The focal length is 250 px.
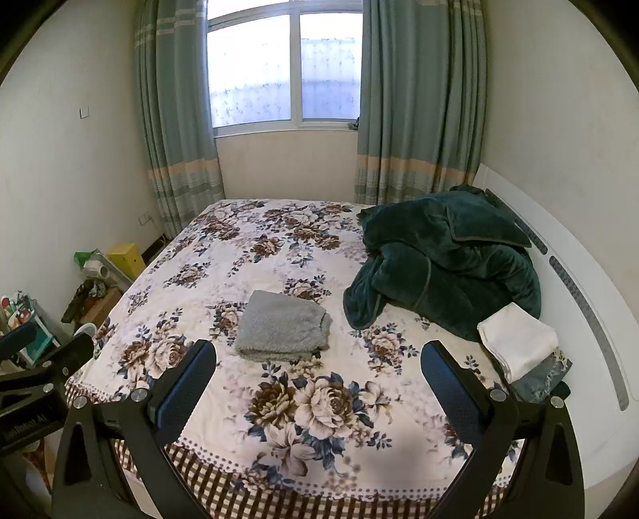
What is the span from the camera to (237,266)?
3.904 ft

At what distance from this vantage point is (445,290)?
85.0cm

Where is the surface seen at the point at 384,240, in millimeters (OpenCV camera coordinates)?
(275, -122, 989)

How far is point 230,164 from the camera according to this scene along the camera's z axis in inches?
75.31

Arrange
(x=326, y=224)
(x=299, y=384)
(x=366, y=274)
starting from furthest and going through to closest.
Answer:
(x=326, y=224), (x=366, y=274), (x=299, y=384)

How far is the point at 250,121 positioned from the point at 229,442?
7.218 feet

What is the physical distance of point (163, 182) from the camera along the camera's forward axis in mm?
1908

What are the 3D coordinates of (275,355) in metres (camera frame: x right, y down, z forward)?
(-0.147, 0.292, 0.795)

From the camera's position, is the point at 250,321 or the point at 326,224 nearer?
the point at 250,321

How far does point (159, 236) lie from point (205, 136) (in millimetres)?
1231

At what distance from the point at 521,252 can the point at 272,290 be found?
1.15 m

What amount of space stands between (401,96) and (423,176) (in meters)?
0.62

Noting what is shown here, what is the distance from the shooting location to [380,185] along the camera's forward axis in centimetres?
172.2

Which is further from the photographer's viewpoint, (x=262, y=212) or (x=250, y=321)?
(x=262, y=212)

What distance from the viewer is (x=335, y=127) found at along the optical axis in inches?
65.77

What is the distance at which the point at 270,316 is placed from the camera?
2.741 ft

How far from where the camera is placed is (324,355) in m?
0.82

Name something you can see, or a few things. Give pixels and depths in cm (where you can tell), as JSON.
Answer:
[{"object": "folded white cloth", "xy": [517, 339], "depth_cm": 65.4}, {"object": "dark green plush blanket", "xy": [447, 264], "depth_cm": 87.3}, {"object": "white headboard", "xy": [579, 288]}]
